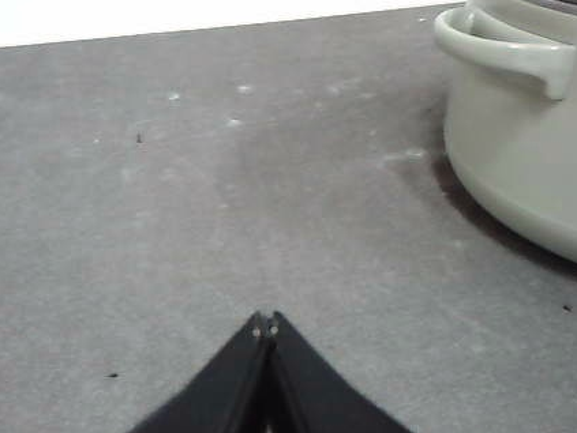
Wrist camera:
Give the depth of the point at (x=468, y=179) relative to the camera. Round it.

approximately 35 centimeters

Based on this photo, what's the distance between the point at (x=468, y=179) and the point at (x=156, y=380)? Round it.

approximately 20 centimeters

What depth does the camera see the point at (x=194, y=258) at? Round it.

approximately 35 centimeters

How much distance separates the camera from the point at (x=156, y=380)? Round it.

approximately 28 centimeters

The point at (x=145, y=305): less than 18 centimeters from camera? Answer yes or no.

no

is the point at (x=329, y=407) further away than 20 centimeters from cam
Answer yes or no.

no

